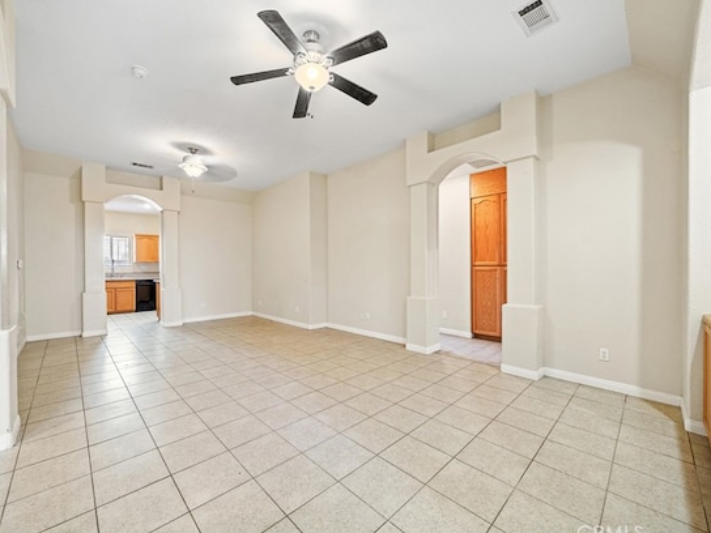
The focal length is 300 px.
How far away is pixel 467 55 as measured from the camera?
8.95ft

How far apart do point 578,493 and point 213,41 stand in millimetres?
3897

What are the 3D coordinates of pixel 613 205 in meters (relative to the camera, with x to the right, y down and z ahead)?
(2.42, -0.58, 3.10)

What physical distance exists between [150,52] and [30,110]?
2244mm

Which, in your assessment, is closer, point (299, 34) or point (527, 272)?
point (299, 34)

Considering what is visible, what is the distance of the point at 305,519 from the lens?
1481 mm

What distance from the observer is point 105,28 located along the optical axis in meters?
2.14

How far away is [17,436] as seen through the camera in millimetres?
1994

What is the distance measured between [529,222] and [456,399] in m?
2.00

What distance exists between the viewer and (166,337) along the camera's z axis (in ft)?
16.5

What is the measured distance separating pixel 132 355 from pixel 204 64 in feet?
12.4

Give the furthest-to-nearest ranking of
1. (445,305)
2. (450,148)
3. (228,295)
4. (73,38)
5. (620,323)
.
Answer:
(228,295)
(445,305)
(450,148)
(620,323)
(73,38)

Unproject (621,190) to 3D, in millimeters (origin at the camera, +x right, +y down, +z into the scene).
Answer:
(2460, -715, 3066)

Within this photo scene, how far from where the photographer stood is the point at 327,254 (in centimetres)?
611

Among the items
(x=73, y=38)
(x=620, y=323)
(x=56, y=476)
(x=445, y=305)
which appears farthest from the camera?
(x=445, y=305)

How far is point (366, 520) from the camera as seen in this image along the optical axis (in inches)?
58.8

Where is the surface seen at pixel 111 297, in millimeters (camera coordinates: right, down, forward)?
(-6518, 818, 7544)

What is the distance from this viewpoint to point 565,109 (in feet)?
11.0

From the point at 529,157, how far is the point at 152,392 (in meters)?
4.59

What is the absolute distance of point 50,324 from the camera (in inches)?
186

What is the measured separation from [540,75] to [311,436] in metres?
3.82

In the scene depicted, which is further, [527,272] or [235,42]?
[527,272]

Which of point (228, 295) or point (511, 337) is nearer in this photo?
point (511, 337)
